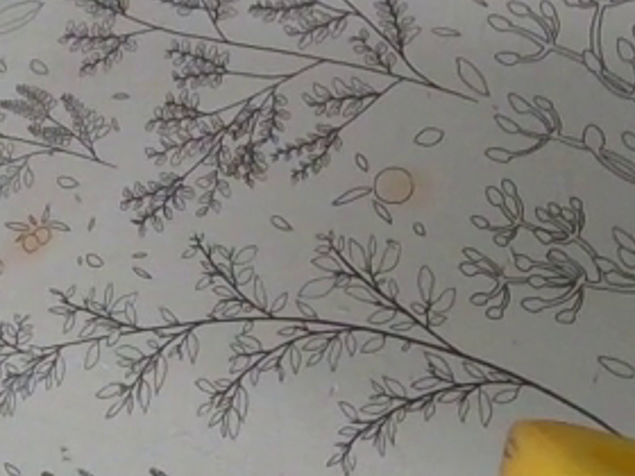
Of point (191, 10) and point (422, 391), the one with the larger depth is point (191, 10).
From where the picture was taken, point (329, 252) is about twenty-one centimetres away.
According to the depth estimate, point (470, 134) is twenty-one centimetres from the camera.
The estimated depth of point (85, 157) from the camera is twenty-three centimetres.
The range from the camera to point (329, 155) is twenty-two centimetres.
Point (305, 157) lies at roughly twenty-two centimetres from the camera.
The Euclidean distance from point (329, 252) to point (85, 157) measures seven centimetres.
